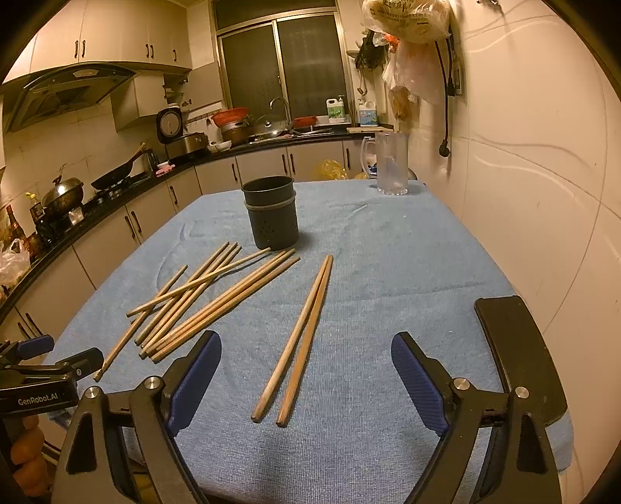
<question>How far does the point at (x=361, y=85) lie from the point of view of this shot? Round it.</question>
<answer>About 143 cm.</answer>
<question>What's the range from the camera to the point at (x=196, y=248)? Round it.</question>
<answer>About 41 cm.</answer>
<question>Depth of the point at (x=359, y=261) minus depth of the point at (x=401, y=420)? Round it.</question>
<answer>About 18 cm.</answer>
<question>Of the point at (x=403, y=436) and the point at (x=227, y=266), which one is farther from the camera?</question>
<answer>The point at (x=227, y=266).</answer>
